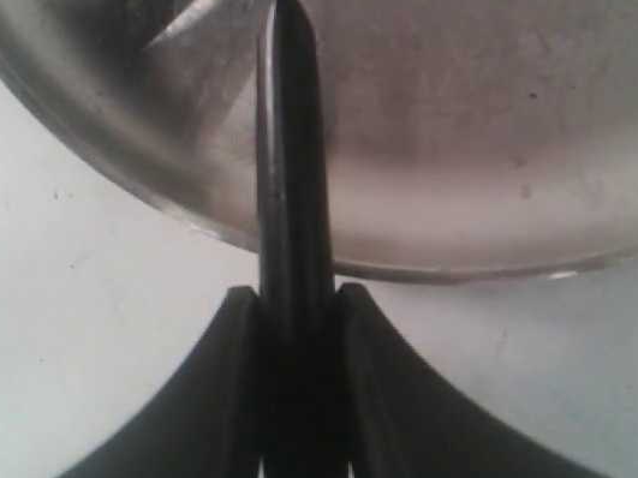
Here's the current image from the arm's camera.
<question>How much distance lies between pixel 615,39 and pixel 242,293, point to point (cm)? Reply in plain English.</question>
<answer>distance from pixel 615,39 to pixel 242,293 is roughly 10.7 centimetres</answer>
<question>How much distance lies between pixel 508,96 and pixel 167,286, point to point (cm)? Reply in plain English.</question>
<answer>distance from pixel 508,96 to pixel 167,286 is roughly 10.3 centimetres</answer>
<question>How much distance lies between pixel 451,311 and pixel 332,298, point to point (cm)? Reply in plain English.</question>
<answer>distance from pixel 451,311 to pixel 332,298 is roughly 5.4 centimetres</answer>
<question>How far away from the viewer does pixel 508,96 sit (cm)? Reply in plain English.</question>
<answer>From the viewpoint of this photo, pixel 508,96 is 14.5 centimetres away.</answer>
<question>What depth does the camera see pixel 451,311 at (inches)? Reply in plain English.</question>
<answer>From where the picture was taken, pixel 451,311 is about 6.1 inches away.</answer>
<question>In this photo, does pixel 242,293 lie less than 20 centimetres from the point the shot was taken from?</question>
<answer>yes</answer>
